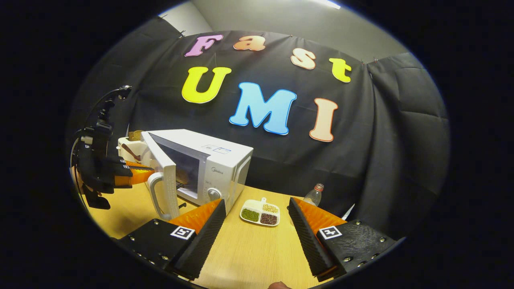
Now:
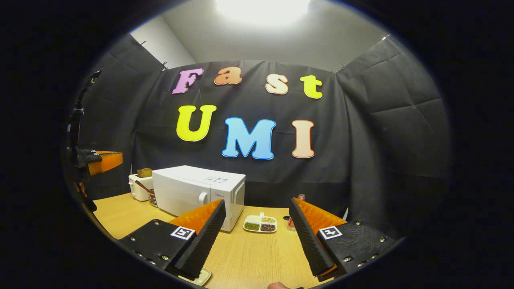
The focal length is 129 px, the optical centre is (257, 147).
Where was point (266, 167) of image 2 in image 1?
[278, 144]
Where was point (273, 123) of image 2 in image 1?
[293, 96]
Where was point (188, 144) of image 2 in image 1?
[192, 106]
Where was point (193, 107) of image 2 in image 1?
[205, 69]
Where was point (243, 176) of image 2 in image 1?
[250, 149]
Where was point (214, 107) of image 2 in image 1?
[229, 70]
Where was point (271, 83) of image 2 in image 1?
[297, 56]
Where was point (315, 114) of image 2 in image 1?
[340, 98]
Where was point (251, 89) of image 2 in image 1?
[274, 58]
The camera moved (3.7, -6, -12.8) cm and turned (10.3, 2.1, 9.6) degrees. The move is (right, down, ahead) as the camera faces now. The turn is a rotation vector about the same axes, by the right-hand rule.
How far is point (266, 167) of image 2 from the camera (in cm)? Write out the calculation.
In image 1: (278, 144)
Lens distortion: small
Without the rotation = (278, 144) rotated by (-10.3, -2.1, -9.6) degrees = (275, 164)
Shift in x = 275 - 266 = 9 px, too small to triangulate
Depth: about 87.7 cm
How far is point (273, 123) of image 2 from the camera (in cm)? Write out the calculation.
In image 1: (293, 96)
Lens distortion: too large to triangulate
Depth: about 91.5 cm
